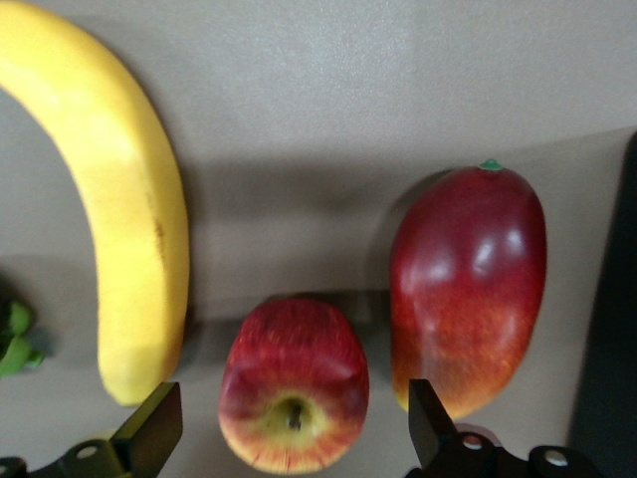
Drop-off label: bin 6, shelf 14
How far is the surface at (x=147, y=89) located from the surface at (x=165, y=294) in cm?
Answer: I get 9.3 cm.
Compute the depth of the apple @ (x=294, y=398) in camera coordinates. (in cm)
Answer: The depth is 15.7 cm.
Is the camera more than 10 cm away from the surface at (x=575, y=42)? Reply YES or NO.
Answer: YES.
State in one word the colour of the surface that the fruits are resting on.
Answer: Grey
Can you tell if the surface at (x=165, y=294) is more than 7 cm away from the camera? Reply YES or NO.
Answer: YES.
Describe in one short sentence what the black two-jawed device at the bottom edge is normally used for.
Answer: It is used for gripping and picking up objects.
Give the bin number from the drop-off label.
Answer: bin 6
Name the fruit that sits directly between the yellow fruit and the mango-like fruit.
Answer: the apple
